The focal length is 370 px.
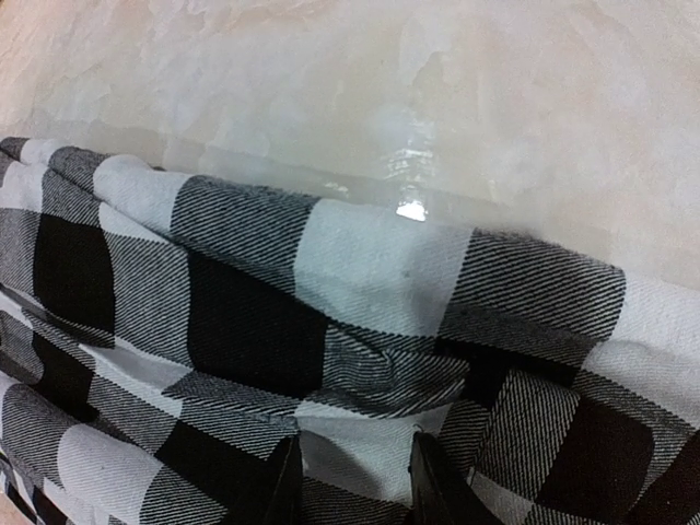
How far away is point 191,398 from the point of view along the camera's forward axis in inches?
3.74

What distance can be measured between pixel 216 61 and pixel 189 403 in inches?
4.52

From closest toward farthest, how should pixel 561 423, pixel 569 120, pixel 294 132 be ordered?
pixel 561 423
pixel 569 120
pixel 294 132

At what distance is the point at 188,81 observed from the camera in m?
0.12

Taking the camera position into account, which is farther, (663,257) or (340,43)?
(340,43)

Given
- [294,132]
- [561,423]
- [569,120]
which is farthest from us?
[294,132]

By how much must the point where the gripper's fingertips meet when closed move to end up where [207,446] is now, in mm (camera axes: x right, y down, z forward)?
(-45, 4, 5)

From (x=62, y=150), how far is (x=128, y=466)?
0.385 ft

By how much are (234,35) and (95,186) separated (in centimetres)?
7.2

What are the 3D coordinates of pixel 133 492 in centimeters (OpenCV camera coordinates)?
(-6.9, 7.3, 8.8)

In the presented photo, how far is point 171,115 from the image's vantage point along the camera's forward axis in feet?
0.40

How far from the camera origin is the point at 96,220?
0.334 ft

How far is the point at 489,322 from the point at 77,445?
139 millimetres

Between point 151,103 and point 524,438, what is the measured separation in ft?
0.54

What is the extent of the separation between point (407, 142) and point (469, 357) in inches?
2.31

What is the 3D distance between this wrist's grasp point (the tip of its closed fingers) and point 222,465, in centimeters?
4.0

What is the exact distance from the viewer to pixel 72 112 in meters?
0.14

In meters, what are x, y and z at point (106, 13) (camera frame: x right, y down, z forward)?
(-0.130, -0.131, 0.137)

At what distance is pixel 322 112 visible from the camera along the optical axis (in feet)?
0.34

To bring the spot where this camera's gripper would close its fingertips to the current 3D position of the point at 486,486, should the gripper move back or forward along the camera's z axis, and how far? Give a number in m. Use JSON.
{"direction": "back", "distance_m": 0.024}

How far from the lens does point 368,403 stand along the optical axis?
87 millimetres

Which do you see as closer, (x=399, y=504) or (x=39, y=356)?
(x=399, y=504)

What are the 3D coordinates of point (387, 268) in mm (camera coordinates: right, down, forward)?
(8, 2, 82)

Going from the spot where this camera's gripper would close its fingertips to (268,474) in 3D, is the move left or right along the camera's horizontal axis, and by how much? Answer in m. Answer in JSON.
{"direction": "left", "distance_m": 0.020}

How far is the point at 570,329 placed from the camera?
6.9cm

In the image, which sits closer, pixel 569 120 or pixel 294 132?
pixel 569 120

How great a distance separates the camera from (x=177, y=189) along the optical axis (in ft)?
0.31
